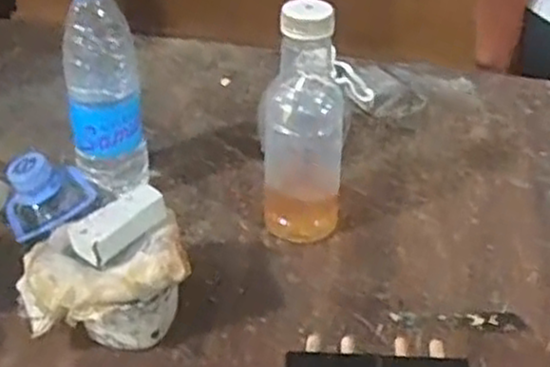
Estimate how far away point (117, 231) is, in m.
0.527
